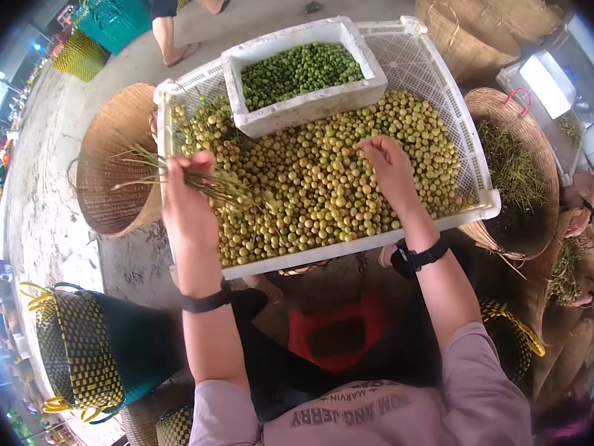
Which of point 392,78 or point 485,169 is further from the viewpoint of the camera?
point 392,78

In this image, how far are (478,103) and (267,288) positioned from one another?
112.2 cm

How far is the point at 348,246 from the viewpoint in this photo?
0.45 meters

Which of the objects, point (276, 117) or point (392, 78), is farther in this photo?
point (392, 78)

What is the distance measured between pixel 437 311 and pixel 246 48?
0.66 metres

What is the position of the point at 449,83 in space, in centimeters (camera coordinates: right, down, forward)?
(38.7, -36.8, 40.7)

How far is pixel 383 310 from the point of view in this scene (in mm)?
889

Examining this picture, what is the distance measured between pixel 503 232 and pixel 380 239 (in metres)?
0.55

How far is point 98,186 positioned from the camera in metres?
0.79

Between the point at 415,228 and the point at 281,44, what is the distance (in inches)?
19.84

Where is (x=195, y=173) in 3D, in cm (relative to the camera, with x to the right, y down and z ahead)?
(-13.7, -6.8, 28.4)

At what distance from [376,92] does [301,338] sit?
2.462ft

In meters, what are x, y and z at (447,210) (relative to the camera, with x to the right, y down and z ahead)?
(0.347, -0.032, 0.446)

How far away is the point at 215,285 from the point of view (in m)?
0.27

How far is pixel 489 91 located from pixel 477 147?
1.315 ft

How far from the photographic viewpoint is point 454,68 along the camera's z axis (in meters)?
0.75

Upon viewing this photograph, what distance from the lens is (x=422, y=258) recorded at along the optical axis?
1.003 ft

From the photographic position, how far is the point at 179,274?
25.2 centimetres

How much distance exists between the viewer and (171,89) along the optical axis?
0.53m

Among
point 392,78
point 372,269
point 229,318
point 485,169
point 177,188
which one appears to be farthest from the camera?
point 372,269

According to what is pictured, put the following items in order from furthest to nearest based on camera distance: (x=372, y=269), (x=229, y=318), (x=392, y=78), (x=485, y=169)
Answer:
(x=372, y=269)
(x=392, y=78)
(x=485, y=169)
(x=229, y=318)

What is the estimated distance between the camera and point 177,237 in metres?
0.24

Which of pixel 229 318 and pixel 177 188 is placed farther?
pixel 229 318
